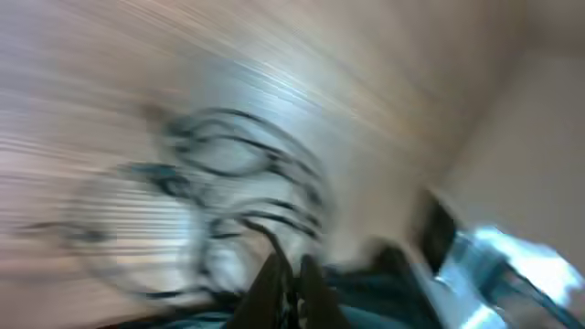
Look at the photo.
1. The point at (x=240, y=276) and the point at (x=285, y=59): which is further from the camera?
point at (x=240, y=276)
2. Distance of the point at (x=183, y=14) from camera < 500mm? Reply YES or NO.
YES
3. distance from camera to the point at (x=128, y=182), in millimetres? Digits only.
286
